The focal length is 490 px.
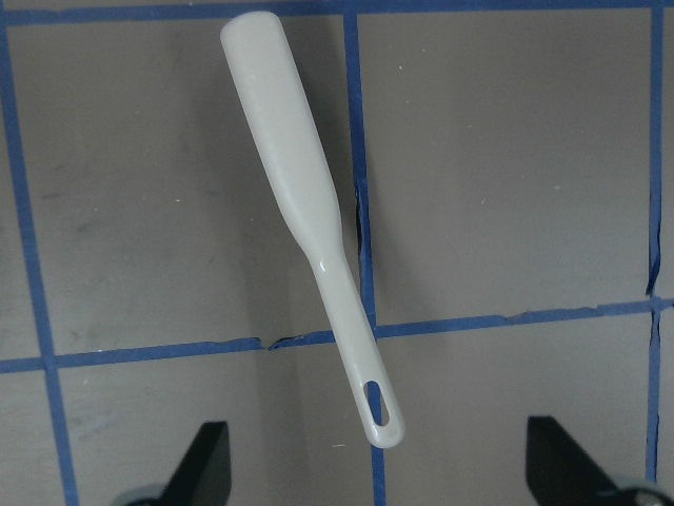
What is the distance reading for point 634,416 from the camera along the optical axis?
42.9cm

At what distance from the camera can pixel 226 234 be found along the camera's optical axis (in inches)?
14.81

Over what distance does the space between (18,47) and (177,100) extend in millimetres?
115

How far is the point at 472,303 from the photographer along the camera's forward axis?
402 millimetres

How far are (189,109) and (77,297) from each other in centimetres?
16.7

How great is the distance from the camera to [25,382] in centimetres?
37.7

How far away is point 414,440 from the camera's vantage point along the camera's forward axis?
414mm

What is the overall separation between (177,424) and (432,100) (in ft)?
1.073

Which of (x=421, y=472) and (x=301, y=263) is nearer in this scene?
(x=301, y=263)

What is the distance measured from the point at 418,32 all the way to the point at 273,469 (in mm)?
369

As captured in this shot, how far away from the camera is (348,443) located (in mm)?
408

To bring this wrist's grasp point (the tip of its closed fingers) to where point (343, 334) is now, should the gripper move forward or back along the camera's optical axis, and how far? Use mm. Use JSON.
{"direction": "forward", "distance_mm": 161}

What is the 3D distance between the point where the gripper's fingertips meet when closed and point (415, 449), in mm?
283

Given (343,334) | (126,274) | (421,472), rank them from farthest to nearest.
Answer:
(421,472)
(126,274)
(343,334)

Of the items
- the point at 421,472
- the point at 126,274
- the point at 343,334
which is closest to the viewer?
the point at 343,334

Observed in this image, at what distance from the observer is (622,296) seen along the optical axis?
0.413 m

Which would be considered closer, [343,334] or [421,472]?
[343,334]

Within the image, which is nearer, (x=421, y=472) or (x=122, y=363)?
(x=122, y=363)

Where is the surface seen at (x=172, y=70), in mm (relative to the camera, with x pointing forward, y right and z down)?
(356, -126, -132)

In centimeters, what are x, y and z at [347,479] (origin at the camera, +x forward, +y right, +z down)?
(41.3, 0.3, 19.4)

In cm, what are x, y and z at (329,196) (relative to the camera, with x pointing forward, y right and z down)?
(32.5, -1.0, -3.6)

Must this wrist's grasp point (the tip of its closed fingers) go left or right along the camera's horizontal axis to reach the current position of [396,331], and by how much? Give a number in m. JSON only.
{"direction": "right", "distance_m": 0.033}

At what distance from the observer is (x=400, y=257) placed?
391 millimetres

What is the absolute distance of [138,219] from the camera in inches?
14.51

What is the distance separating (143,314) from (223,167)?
131 mm

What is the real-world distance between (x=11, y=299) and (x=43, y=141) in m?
0.122

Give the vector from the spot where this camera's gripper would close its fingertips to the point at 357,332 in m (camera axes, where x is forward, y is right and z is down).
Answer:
(0.162, -0.002, -0.005)
